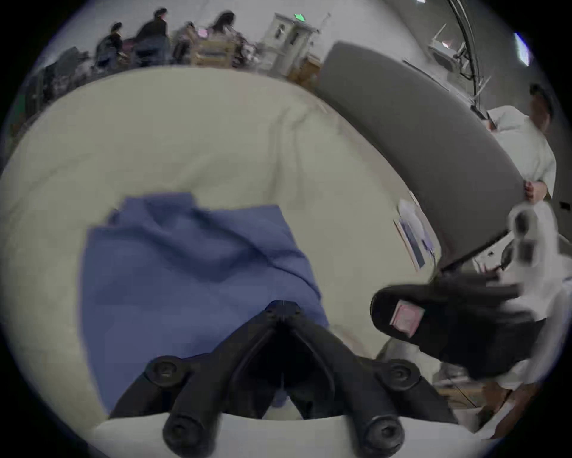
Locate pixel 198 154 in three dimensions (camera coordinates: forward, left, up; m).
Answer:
(0.236, 0.143, 0.124)

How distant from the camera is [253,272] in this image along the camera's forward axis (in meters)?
0.18

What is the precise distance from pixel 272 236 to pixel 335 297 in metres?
0.11

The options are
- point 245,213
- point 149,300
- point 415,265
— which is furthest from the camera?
point 415,265

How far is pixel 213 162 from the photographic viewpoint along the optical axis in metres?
0.24

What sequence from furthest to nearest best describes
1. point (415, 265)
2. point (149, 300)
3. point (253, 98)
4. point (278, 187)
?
1. point (253, 98)
2. point (415, 265)
3. point (278, 187)
4. point (149, 300)

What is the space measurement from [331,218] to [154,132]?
1.218 ft

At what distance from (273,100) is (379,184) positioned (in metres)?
0.49

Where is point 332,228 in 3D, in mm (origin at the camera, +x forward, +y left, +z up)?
(265, -74, 2)

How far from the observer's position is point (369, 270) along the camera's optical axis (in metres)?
0.25

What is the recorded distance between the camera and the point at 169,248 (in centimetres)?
14.9

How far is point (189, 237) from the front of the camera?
0.540 ft

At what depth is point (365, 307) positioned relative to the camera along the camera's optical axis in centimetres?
21.4

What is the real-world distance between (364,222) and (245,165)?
0.816 ft

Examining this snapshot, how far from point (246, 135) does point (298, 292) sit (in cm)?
31.4

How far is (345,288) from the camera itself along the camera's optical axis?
217mm

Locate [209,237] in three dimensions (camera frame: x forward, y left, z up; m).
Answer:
(0.175, 0.084, -0.008)

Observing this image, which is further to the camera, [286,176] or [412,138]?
[412,138]

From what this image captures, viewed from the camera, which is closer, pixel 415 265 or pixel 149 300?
pixel 149 300

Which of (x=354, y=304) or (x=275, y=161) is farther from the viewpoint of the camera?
(x=275, y=161)

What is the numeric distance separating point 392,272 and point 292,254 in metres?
0.22

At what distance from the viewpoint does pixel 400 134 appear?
59.0 cm

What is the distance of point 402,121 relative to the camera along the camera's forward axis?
1.846 ft
